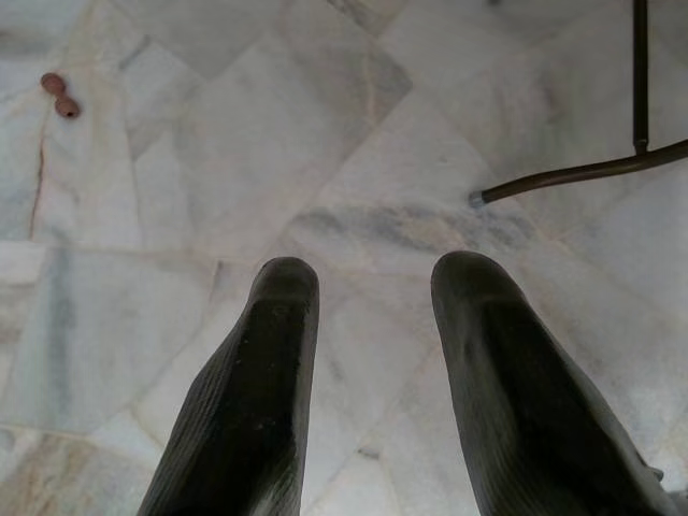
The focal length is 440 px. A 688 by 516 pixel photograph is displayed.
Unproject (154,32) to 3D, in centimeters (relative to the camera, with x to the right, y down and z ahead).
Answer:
(-38.8, -46.6, 90.9)

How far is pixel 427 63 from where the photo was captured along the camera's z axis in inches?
32.54

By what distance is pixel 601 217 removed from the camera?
70.0 cm

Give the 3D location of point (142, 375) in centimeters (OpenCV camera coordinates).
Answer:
(-32.9, 18.5, 72.8)

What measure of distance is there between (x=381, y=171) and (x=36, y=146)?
67.6cm

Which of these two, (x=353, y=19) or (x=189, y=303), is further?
(x=353, y=19)

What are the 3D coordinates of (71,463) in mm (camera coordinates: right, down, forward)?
(-429, 317, 707)

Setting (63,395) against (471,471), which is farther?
(63,395)

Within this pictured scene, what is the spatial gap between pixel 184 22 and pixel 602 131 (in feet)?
2.70

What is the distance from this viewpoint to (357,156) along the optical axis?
786 mm

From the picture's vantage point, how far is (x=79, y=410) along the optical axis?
728 mm

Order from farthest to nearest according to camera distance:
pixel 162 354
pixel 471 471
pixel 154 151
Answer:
pixel 154 151, pixel 162 354, pixel 471 471

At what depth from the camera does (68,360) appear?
0.75 m

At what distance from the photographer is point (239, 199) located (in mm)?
793

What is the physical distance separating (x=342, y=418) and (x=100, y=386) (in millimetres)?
401

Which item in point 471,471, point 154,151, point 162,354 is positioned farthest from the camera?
point 154,151

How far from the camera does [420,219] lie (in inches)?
28.87

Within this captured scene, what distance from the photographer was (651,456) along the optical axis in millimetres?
605

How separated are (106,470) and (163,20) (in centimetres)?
84.4

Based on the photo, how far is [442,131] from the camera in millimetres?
784

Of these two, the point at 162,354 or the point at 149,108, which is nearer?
the point at 162,354

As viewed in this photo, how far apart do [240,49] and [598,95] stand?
0.67 meters

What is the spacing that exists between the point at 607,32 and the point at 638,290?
493 millimetres
